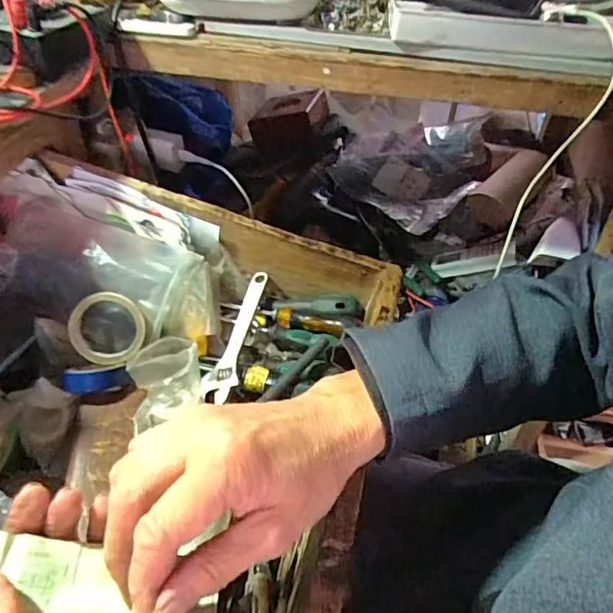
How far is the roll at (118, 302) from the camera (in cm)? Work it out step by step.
Edge pixels: (67, 329), (147, 329)
True size parallel to the image plane ≈ 6.8 cm
Apparent size = 147 - 67 = 80 px
Focal length ≈ 530 px
Distance from the camera = focal length × true size / apparent size = 530 × 6.8 / 80 = 45.0 cm
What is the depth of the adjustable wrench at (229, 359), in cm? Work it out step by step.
Edge pixels: (268, 275), (206, 402)
True size parallel to the image plane ≈ 13.4 cm
Apparent size = √((268 - 206)² + (402 - 275)²) = 141 px
Distance from the camera = focal length × true size / apparent size = 530 × 13.4 / 141 = 50.4 cm
